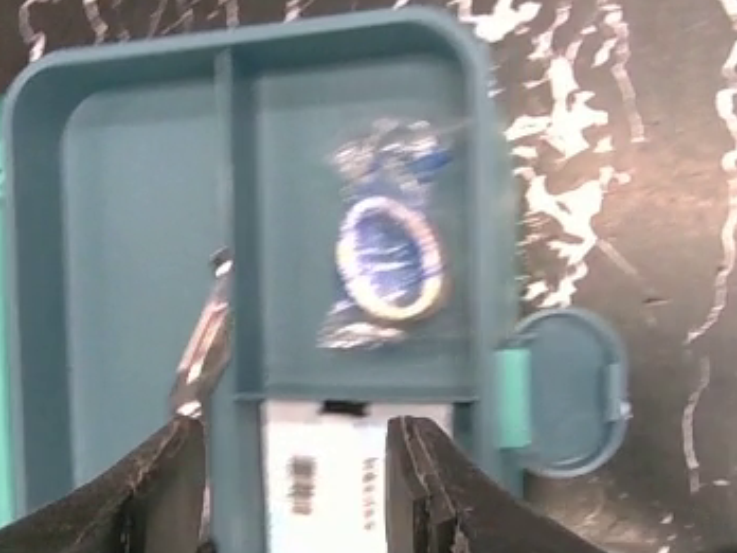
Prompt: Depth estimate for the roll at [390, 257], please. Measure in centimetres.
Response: around 24.1 centimetres

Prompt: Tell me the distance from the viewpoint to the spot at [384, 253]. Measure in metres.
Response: around 0.242 metres

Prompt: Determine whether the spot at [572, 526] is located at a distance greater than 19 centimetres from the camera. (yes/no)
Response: yes

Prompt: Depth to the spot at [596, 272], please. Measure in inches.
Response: around 13.4 inches

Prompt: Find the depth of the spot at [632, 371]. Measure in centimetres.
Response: around 33.6 centimetres

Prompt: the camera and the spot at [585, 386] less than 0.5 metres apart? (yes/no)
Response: yes

